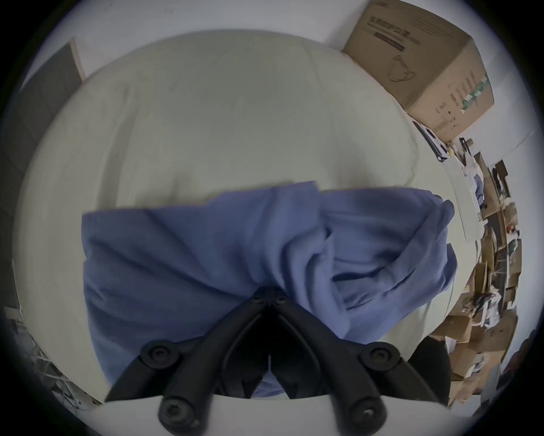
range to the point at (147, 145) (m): 0.131
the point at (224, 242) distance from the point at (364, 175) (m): 0.176
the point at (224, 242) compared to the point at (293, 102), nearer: point at (224, 242)
